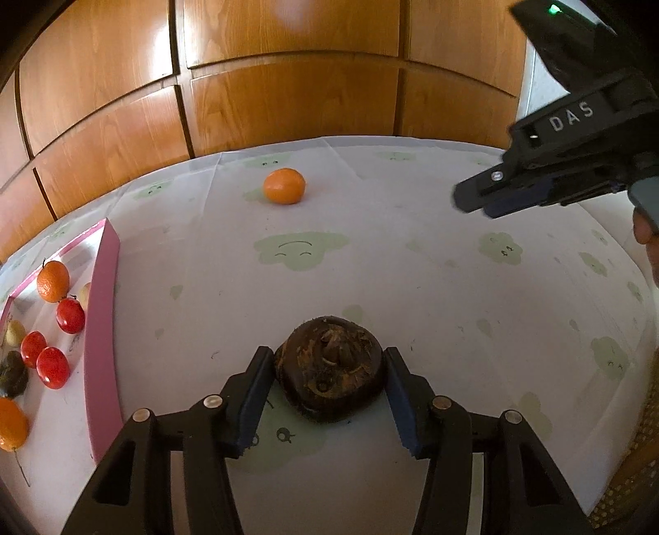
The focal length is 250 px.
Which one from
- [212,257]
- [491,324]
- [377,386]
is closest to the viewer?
[377,386]

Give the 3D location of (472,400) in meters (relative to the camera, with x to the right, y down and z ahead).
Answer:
(0.074, 0.058, 0.104)

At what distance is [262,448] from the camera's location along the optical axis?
0.300ft

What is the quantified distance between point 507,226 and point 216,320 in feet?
0.94

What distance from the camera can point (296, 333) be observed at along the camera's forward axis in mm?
107

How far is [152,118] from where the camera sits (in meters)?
0.27

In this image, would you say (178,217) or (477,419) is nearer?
(477,419)

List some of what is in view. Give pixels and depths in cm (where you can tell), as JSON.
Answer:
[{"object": "tabletop", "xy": [412, 288], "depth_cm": 15.7}, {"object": "lone orange", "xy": [284, 186], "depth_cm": 20.9}, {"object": "pink-rimmed tray", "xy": [101, 329]}]

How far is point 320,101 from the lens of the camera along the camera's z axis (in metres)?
0.35

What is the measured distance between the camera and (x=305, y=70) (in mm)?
298

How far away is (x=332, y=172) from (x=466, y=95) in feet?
1.38

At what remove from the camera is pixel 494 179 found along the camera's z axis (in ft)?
0.30

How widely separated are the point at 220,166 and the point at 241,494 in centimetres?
35.6

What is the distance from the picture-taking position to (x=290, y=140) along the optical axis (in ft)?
1.28

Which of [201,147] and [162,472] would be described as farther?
[201,147]

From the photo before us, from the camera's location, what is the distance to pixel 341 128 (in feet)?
1.29

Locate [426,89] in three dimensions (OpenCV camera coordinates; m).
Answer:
(0.194, -0.389, 0.353)

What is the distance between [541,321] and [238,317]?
209 millimetres
